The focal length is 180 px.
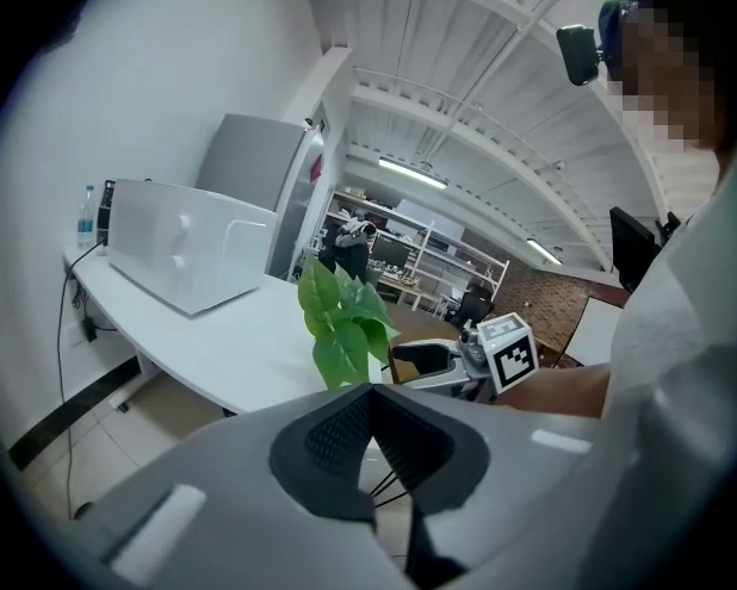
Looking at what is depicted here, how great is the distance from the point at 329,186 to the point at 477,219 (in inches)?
128.53

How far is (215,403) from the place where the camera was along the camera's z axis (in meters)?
0.19

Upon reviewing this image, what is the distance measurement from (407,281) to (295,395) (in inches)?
102.42

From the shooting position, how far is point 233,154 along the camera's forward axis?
0.66 metres

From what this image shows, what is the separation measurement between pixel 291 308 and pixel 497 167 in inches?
126.84

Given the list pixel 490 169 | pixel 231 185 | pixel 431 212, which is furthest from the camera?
pixel 431 212

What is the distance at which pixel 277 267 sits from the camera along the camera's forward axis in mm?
973

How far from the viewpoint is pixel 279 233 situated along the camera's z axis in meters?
0.81

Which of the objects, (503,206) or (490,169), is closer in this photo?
(490,169)

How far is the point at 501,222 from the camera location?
330.2 cm

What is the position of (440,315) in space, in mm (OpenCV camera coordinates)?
(1456, 409, 3501)

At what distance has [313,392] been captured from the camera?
27.5 cm

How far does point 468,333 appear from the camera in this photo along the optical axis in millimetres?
241

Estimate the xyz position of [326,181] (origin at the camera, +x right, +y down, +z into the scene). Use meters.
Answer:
(-0.709, -1.897, 2.718)

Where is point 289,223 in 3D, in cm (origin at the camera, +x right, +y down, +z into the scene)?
(-43.6, -39.5, 91.9)

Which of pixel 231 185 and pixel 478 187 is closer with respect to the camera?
pixel 231 185

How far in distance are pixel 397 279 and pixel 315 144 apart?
2211 mm

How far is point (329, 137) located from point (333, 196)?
1450mm

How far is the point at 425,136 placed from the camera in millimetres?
2079

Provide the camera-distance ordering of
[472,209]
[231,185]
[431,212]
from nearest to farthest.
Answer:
[231,185] → [472,209] → [431,212]

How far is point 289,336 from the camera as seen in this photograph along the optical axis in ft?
1.30

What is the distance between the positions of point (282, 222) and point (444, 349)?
877 millimetres

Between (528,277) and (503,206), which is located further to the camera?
(528,277)
